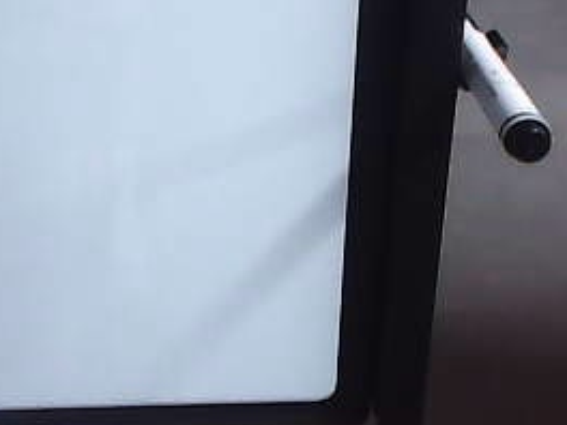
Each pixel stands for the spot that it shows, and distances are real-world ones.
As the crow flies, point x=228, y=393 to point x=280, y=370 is 3 cm.
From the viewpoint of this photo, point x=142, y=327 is 44 cm away.
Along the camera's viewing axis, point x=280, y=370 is 46 cm out.
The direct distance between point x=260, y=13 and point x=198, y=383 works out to 18 cm.
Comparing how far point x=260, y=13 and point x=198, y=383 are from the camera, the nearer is point x=260, y=13.
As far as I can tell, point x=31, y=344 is 44 cm from the camera.
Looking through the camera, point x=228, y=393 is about 46 cm away.
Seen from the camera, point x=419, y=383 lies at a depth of 45 cm.
